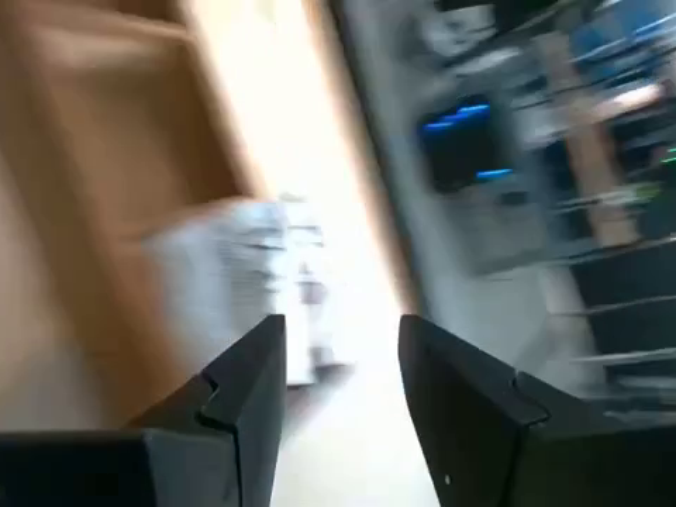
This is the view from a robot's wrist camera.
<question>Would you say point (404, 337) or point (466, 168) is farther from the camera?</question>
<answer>For point (404, 337) versus point (466, 168), the deeper object is point (466, 168).</answer>
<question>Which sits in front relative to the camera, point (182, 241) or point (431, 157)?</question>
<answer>In this photo, of point (182, 241) and point (431, 157), the one closer to the camera is point (182, 241).</answer>
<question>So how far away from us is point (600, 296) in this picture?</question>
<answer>The distance from the camera to point (600, 296) is 3.10 m.</answer>
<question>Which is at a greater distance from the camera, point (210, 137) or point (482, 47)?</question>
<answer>Of point (210, 137) and point (482, 47), the more distant from the viewpoint is point (482, 47).</answer>
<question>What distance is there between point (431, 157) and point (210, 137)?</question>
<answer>Point (210, 137) lies at a distance from point (431, 157) of about 2.63 m.</answer>
